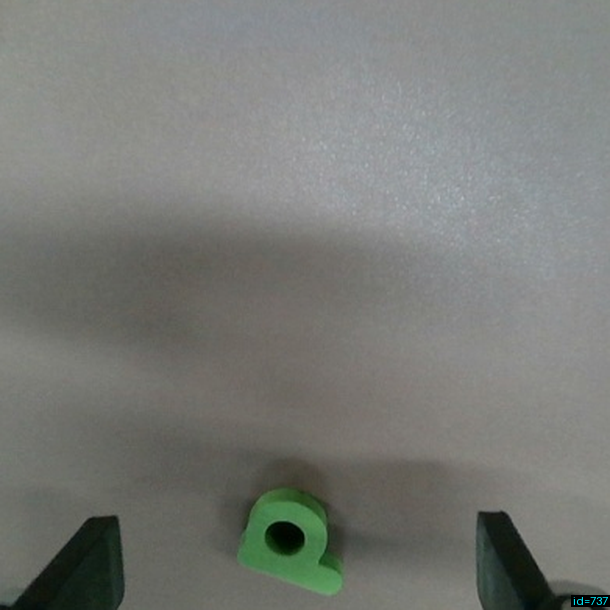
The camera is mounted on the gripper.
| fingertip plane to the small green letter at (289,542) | 1.4 centimetres. |
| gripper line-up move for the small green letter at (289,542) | 0.4 centimetres left; 1.2 centimetres down. |
